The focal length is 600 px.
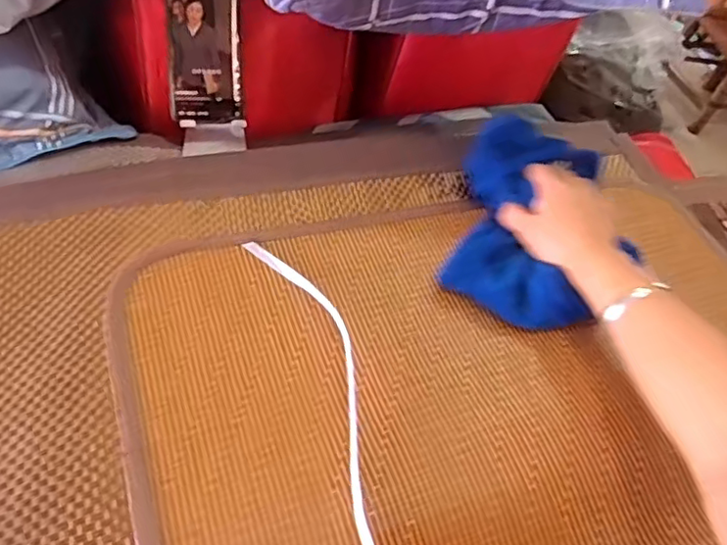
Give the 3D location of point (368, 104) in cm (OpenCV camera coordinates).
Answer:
(0.7, -22.8, 81.8)

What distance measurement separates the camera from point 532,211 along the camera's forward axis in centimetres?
55.8

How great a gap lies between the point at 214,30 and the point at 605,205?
42.1 cm

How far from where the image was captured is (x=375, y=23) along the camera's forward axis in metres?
0.566

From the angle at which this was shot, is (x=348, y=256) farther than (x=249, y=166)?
No

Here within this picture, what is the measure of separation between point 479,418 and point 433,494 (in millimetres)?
72

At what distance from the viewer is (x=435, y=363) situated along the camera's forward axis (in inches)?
19.17

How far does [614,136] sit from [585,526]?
0.474 m

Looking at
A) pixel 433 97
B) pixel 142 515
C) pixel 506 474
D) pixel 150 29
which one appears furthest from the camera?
pixel 433 97

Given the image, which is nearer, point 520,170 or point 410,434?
point 410,434

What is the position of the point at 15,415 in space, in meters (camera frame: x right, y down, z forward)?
(-0.242, 0.099, 0.419)

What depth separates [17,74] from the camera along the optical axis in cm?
58.0

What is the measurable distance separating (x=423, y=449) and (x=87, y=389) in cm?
24.4

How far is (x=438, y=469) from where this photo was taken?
42.7cm

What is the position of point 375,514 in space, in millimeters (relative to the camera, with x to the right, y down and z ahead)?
(8, 160, 400)

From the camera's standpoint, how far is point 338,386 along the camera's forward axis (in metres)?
0.459

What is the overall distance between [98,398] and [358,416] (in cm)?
18.5

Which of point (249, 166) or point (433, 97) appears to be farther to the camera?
point (433, 97)

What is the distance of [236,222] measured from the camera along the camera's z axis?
1.821 feet

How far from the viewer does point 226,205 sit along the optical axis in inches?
22.20

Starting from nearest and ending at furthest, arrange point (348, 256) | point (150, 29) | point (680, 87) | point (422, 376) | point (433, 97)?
1. point (422, 376)
2. point (348, 256)
3. point (150, 29)
4. point (433, 97)
5. point (680, 87)

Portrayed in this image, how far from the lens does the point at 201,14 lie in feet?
1.976

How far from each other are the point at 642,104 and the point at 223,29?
0.827 meters
